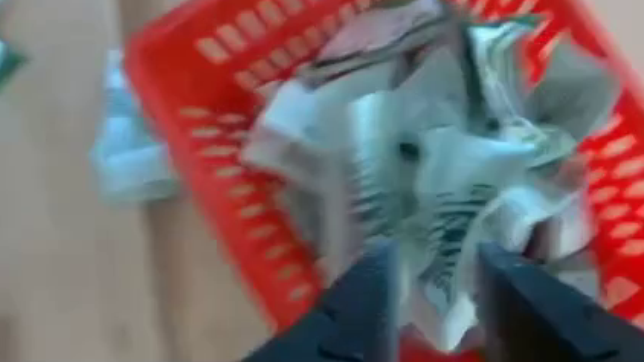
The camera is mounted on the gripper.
Give me the direct distance from the spot at 46,151 to the pale sachet seen at 434,309. Report lengths in mm. Use a full sentence. Answer: The pale sachet seen at 434,309 lies at a distance from the spot at 46,151 of about 168 millimeters.
Looking at this photo, what's the depth of the pale sachet seen at 434,309 (mm)? Use a full sentence. Answer: The pale sachet seen at 434,309 sits 127 millimeters from the camera.
Say which is more distant from the camera: the spot at 220,67 or the spot at 518,297. Use a full sentence. Answer: Of the spot at 220,67 and the spot at 518,297, the camera is farther from the spot at 220,67.
Distance, the spot at 484,155 to the spot at 122,118 (mm)? Use a full sentence. Answer: Going straight from the spot at 484,155 to the spot at 122,118 covers 138 millimeters.
Say whether the spot at 122,118 is located less than 420 millimeters from the camera that shot this. Answer yes or no. Answer: yes
Would you say the spot at 522,344 sits under 50 millimeters away from the camera? Answer yes or no. Answer: no
